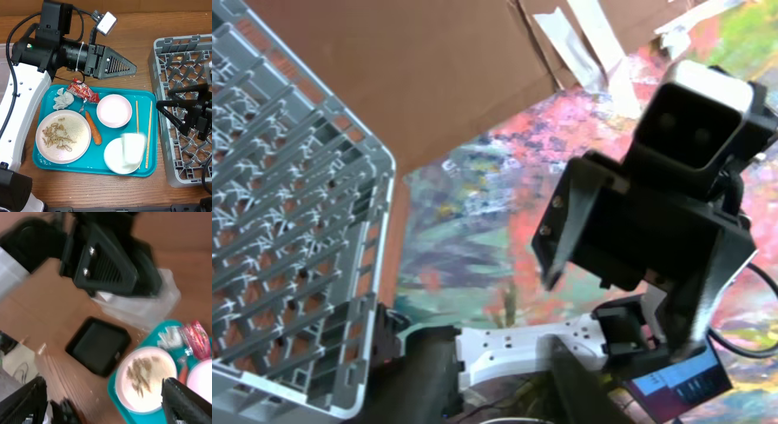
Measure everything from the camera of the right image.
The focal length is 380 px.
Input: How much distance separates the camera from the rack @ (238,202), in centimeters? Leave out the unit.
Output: 49
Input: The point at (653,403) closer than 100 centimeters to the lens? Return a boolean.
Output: False
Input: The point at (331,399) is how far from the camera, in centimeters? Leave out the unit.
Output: 42
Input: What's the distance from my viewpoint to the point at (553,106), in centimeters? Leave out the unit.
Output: 86
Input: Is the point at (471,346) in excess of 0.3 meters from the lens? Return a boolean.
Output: True
